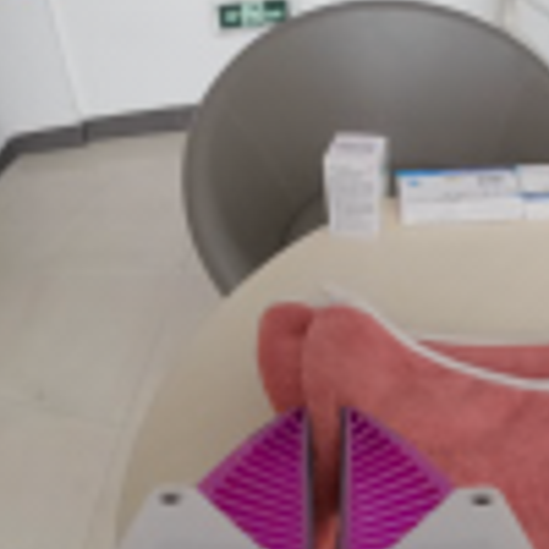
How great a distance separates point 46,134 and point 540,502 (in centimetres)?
295.9

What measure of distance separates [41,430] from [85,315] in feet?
1.451

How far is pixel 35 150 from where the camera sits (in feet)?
8.687

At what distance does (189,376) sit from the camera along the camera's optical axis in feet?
1.052

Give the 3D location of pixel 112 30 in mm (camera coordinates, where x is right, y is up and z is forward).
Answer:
(-858, 1204, 2115)

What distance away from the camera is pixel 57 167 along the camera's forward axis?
7.964 ft

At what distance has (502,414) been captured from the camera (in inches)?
8.94

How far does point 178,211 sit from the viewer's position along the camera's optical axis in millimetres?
1865

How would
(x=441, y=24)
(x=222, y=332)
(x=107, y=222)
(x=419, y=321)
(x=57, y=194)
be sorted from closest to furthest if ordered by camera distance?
1. (x=419, y=321)
2. (x=222, y=332)
3. (x=441, y=24)
4. (x=107, y=222)
5. (x=57, y=194)

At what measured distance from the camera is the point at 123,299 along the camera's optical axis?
1.540m

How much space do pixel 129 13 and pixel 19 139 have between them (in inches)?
44.92

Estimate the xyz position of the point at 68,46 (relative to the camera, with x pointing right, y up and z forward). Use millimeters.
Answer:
(-1148, 1181, 2207)

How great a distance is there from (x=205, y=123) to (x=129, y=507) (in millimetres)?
762

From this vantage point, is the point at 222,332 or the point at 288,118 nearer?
the point at 222,332

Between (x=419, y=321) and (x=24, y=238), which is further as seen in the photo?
(x=24, y=238)

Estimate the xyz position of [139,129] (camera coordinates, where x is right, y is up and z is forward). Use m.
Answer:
(-0.750, 0.774, 2.474)

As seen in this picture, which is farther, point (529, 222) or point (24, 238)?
point (24, 238)

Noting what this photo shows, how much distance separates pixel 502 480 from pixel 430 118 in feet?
2.918

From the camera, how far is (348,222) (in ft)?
1.291

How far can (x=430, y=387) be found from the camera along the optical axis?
24.9cm

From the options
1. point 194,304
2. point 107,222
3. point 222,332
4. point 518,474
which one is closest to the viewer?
point 518,474

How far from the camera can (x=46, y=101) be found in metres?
2.434

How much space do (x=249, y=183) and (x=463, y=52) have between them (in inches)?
20.83
